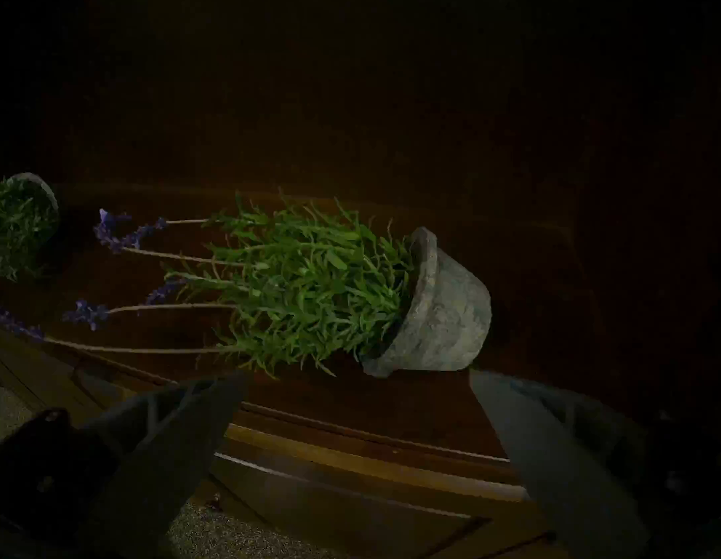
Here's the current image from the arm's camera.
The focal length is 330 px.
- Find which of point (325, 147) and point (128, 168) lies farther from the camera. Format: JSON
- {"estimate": "point (128, 168)"}
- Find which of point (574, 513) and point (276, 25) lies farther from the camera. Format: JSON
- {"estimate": "point (276, 25)"}
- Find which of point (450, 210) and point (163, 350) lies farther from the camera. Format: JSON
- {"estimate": "point (450, 210)"}
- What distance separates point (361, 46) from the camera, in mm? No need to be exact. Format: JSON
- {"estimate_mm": 296}
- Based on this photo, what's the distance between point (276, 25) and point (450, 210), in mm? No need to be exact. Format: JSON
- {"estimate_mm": 275}
